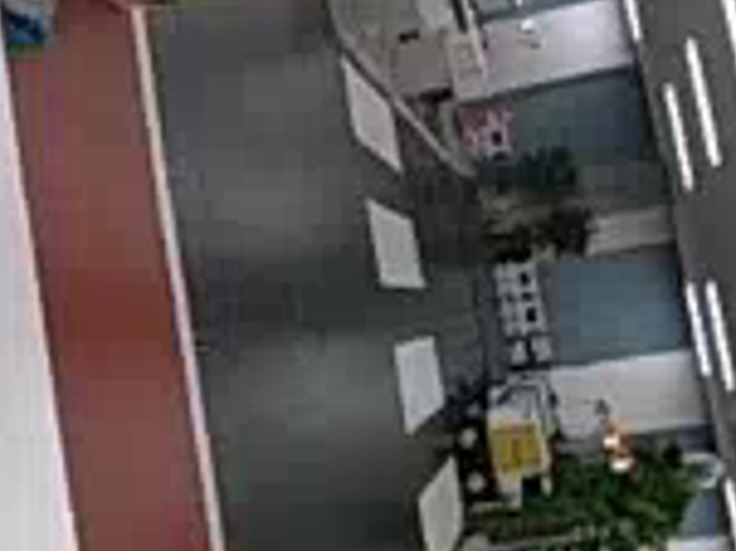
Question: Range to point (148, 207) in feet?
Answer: Somewhere near 10.1 ft.

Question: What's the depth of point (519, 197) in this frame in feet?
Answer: I'd estimate 48.1 ft.

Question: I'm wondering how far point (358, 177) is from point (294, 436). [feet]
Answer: Approximately 9.2 ft.

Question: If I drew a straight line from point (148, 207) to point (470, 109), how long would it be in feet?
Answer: 38.8 ft or so.

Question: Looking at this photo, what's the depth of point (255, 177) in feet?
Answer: It's 14.3 ft away.

